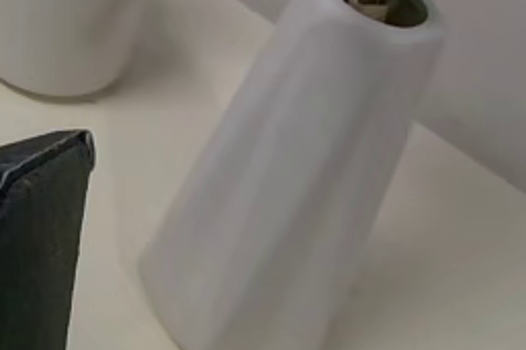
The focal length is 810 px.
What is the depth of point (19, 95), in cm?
37.4
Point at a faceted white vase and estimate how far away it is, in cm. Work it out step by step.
Pixel: (250, 260)
Edges: (213, 135), (378, 208)
Size in the image = √((378 − 213)² + (208 − 135)²) = 180 px
True size ≈ 6.0 cm
Distance = focal length × true size ÷ size in the image = 810 × 6.0 ÷ 180 = 27.0 cm
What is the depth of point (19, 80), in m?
0.367
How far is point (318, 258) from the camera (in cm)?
27.3
